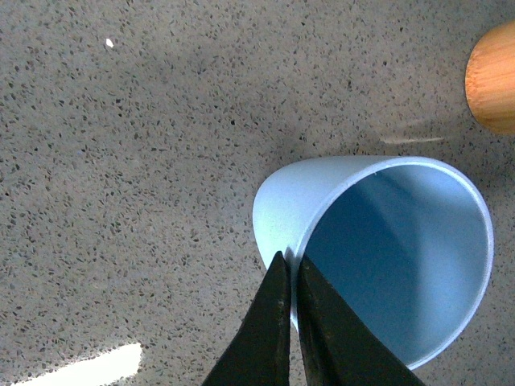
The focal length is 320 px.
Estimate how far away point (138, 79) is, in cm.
17.9
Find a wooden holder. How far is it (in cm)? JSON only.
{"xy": [491, 67], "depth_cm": 21.0}
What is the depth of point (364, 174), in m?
0.090
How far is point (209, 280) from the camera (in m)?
0.199
